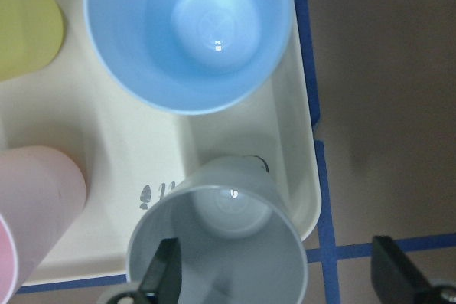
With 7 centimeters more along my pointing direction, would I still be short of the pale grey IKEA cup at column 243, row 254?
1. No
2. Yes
1
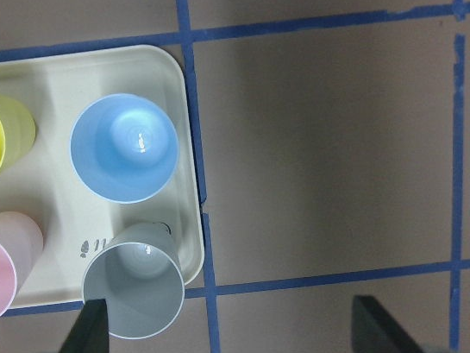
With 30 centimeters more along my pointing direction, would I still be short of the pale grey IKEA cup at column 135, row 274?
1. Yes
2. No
2
